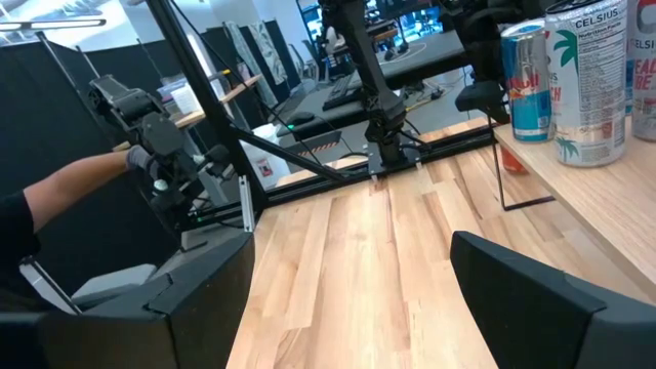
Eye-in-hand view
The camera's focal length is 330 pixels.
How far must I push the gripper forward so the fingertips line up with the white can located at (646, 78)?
The white can located at (646, 78): 9.0 inches.
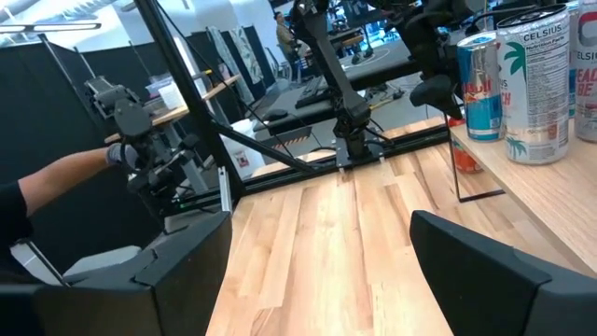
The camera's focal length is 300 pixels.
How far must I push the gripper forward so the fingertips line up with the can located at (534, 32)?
The can located at (534, 32): 8.1 inches.
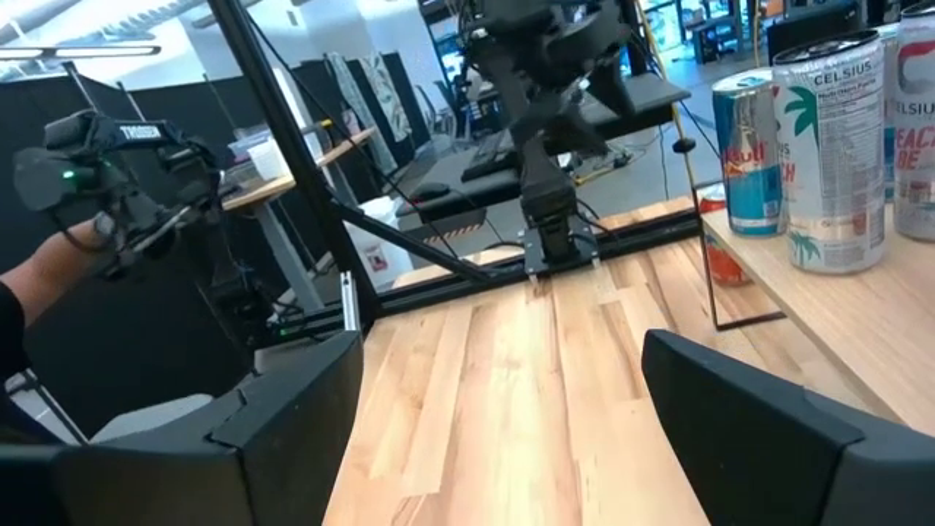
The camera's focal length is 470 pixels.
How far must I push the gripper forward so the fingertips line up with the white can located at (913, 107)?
The white can located at (913, 107): 8.9 inches.
